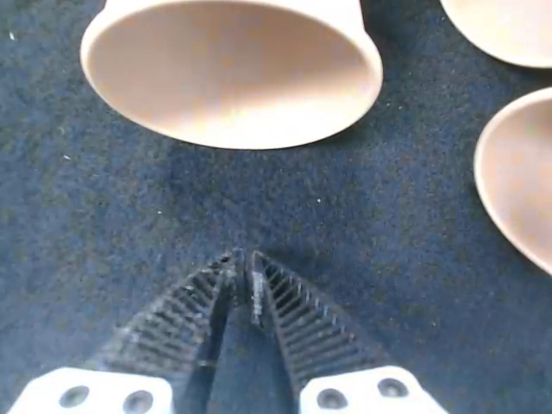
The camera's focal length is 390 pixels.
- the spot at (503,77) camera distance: 155 mm
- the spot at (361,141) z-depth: 142 mm
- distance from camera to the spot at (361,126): 142 mm
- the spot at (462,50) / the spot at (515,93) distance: 27 mm
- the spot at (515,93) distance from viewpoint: 154 mm
